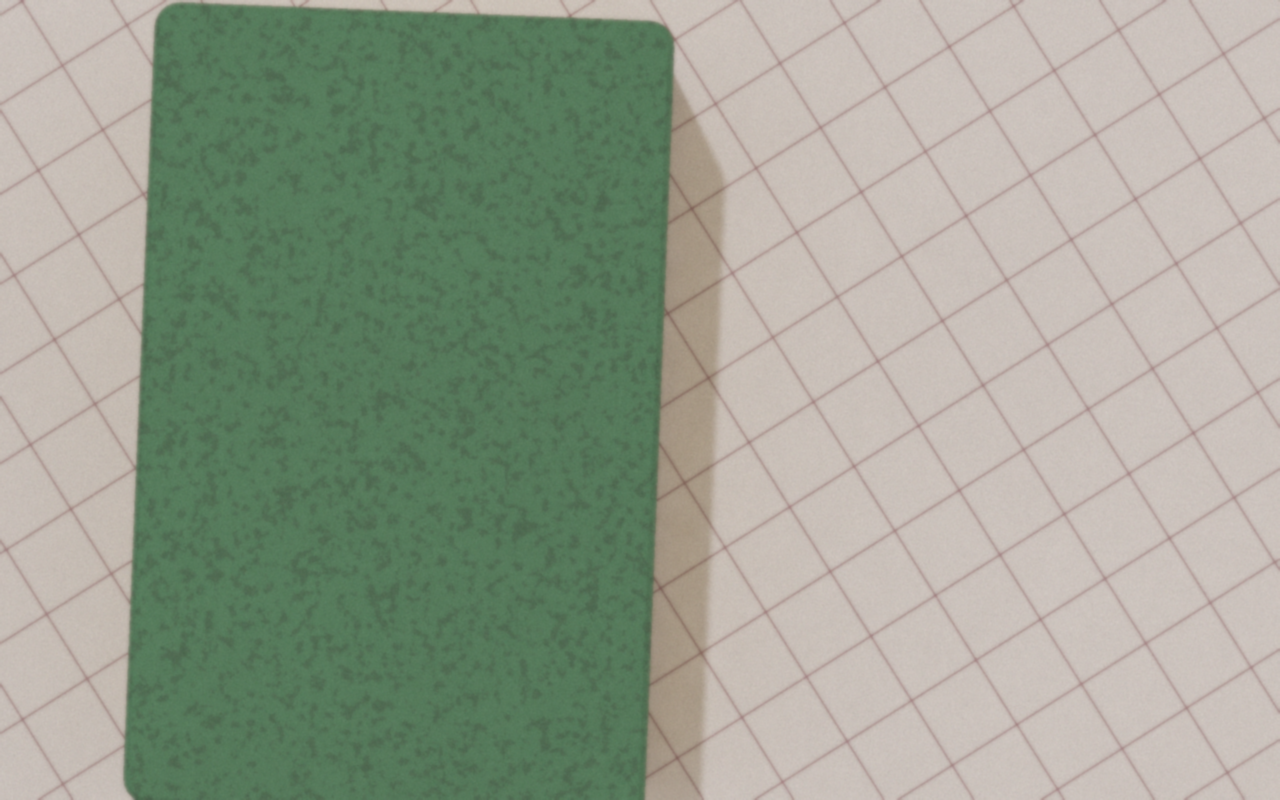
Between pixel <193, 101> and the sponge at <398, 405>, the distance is 52 mm.
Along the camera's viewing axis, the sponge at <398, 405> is 497 mm out.
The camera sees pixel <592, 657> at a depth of 497 mm.
